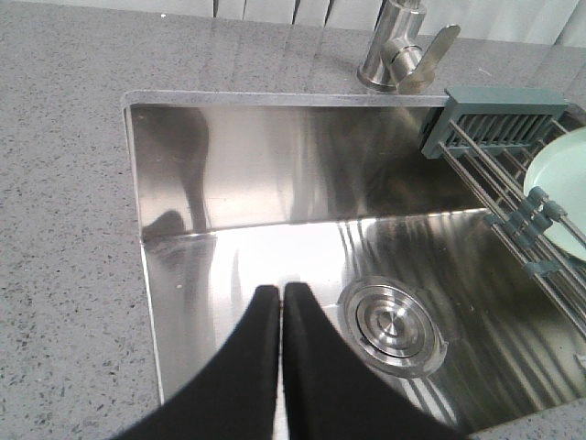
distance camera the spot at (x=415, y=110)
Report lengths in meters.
about 0.562 m
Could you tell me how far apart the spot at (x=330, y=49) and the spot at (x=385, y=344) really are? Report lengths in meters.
about 0.378 m
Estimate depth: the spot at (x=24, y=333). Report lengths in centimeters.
about 24.2 cm
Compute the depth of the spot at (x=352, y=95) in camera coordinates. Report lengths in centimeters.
about 52.0 cm
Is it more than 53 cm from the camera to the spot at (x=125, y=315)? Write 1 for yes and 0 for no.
0
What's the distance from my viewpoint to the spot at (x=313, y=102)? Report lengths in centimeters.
about 50.7 cm
